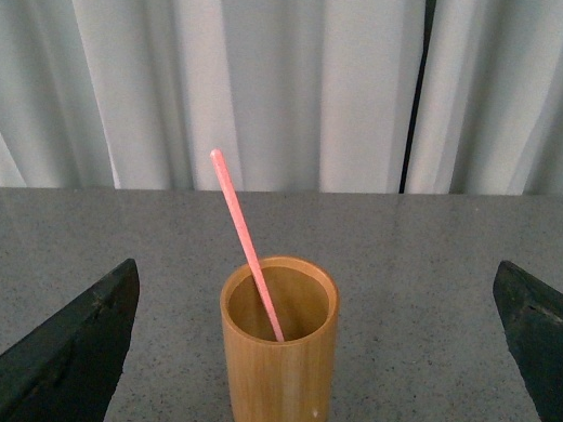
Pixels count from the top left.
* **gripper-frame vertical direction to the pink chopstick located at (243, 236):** down
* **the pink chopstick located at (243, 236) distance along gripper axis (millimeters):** 171
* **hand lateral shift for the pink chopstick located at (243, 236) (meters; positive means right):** -0.03
